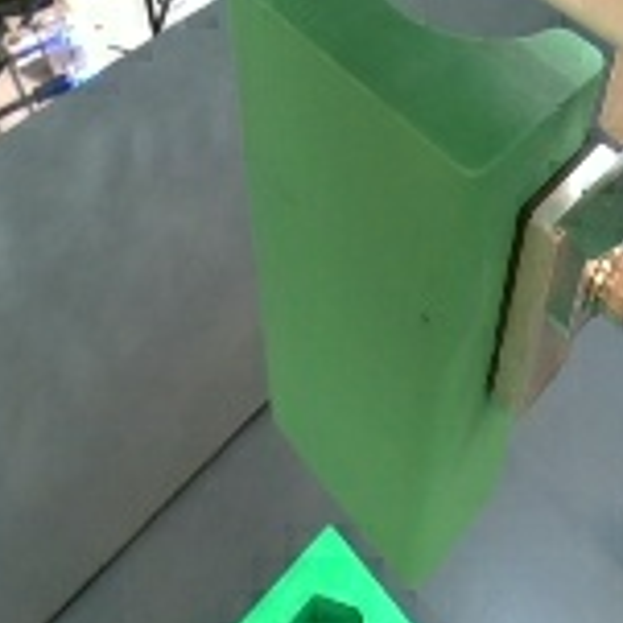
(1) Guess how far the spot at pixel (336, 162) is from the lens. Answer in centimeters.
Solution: 12
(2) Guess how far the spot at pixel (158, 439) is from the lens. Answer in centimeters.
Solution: 46
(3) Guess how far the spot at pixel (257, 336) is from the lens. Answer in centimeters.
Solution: 50
